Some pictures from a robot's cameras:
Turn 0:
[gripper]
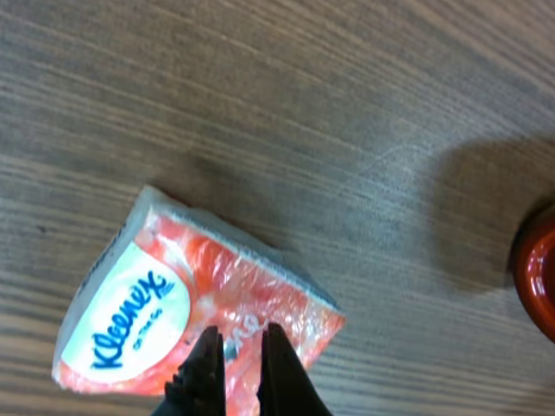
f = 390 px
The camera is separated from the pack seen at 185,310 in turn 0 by 106 millimeters.
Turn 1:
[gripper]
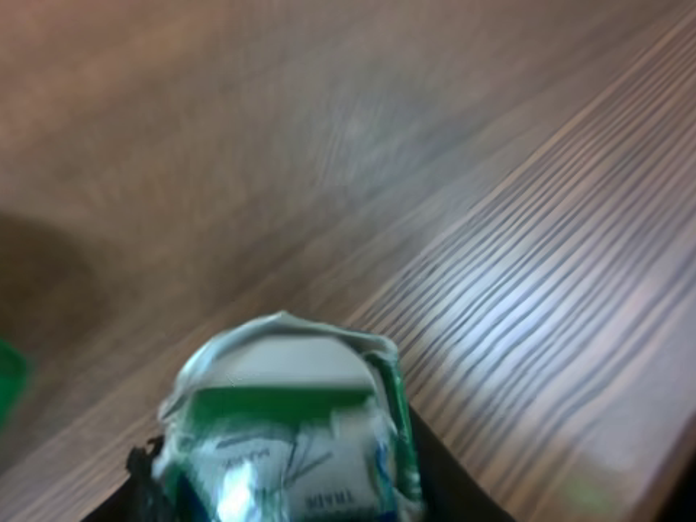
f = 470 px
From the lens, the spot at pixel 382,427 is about 77 millimeters away.
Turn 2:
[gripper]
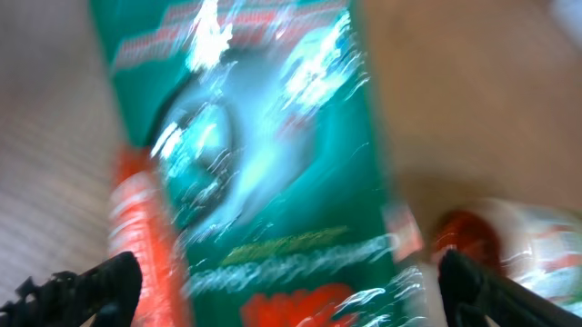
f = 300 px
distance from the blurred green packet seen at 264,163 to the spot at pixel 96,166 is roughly 91 millimeters
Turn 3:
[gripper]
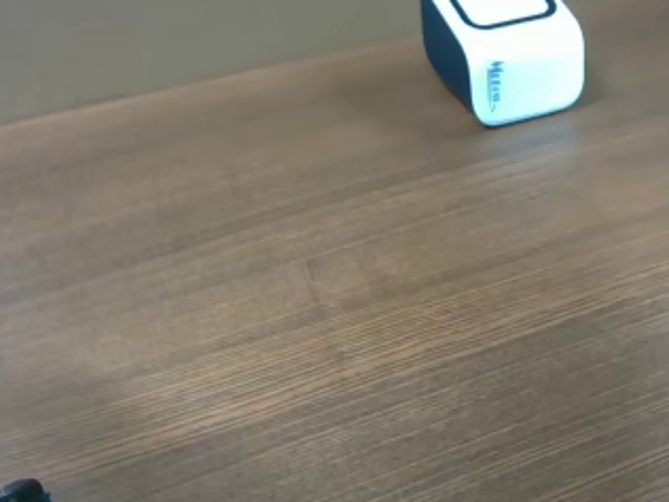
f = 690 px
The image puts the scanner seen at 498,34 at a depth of 460 millimeters.
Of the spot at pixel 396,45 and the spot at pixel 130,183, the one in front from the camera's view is the spot at pixel 130,183.
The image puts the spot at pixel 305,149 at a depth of 497 millimeters.
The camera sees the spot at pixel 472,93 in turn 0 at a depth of 147 millimeters.
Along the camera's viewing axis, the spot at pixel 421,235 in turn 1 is 224 millimeters out.
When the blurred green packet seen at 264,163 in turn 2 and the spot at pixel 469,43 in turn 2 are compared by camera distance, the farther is the spot at pixel 469,43 in turn 2.
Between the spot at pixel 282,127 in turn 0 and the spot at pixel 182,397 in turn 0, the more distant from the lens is the spot at pixel 282,127 in turn 0.
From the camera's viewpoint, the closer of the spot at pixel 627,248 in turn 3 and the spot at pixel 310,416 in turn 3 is the spot at pixel 310,416 in turn 3.
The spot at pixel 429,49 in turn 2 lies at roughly 221 millimeters from the camera.
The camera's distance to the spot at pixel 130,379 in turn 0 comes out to 107 millimeters.
